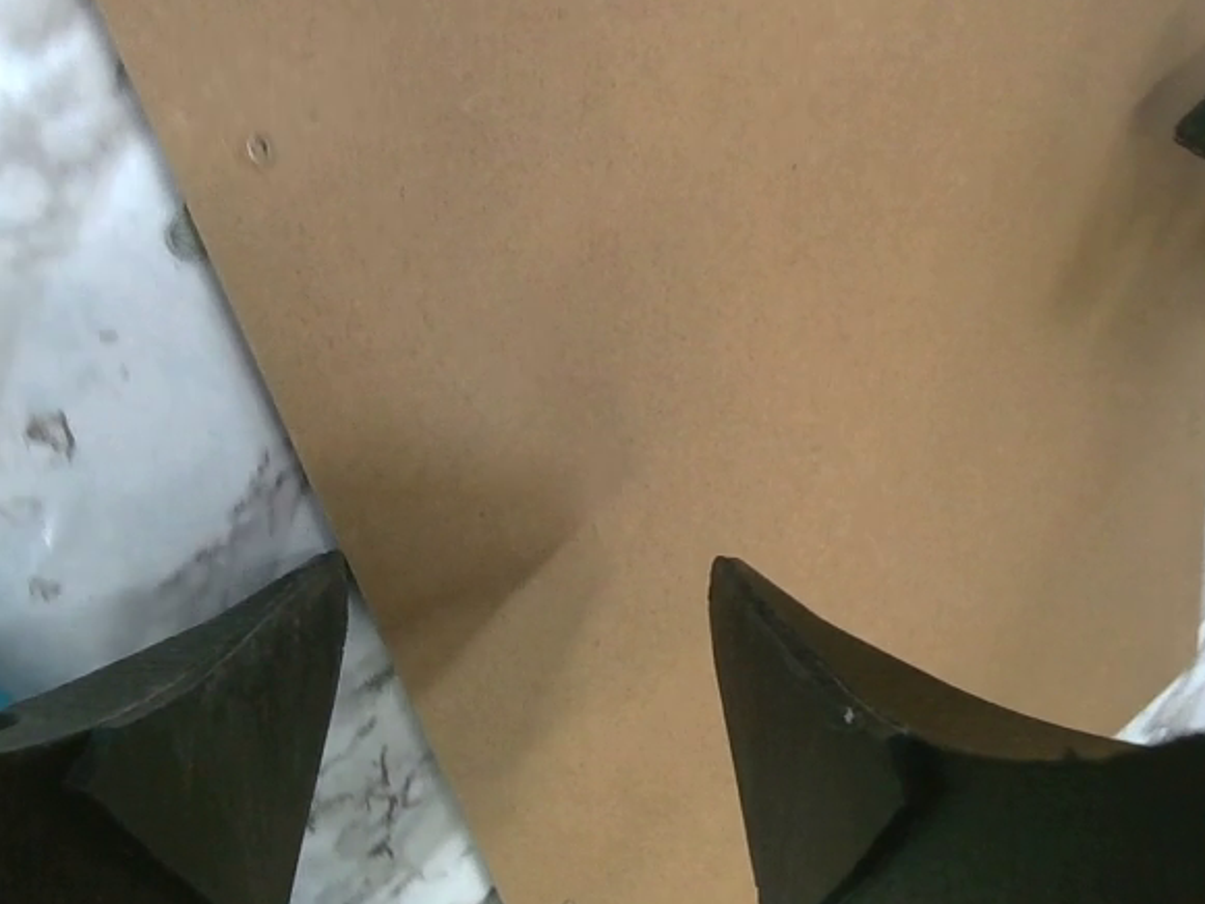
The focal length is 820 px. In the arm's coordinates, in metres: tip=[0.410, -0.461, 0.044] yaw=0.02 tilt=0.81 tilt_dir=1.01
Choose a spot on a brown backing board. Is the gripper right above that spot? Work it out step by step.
Brown backing board: at (631, 274)
Where the gripper would land: (488, 551)
Offset right in the image ~ 0.031 m
Offset up in the image ~ 0.053 m
Image right, in the arm's axes = (cos(yaw), sin(yaw)) = (cos(0.02), sin(0.02)) = (1.000, 0.020)
Image up, in the arm's axes = (-sin(yaw), cos(yaw)) = (-0.020, 1.000)
Move = offset right * image right + offset up * image up = 0.031 * (1.000, 0.020) + 0.053 * (-0.020, 1.000) = (0.030, 0.054) m
New position = tip + move = (0.410, -0.461) + (0.030, 0.054) = (0.440, -0.407) m
Distance to move = sqrt(0.030**2 + 0.054**2) = 0.062 m
Lined up (within 0.02 m)? 0.062 >= 0.02, so no
